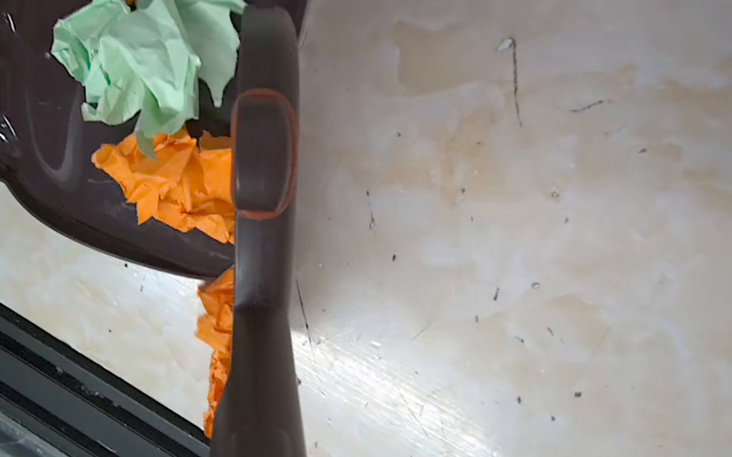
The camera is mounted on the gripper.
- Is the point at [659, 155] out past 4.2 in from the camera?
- Yes
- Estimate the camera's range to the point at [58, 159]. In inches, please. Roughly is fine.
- 10 in
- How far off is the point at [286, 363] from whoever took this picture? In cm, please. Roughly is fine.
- 13 cm
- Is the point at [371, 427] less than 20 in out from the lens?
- Yes
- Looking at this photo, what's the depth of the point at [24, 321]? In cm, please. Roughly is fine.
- 30 cm
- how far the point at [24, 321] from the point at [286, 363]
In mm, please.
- 259 mm
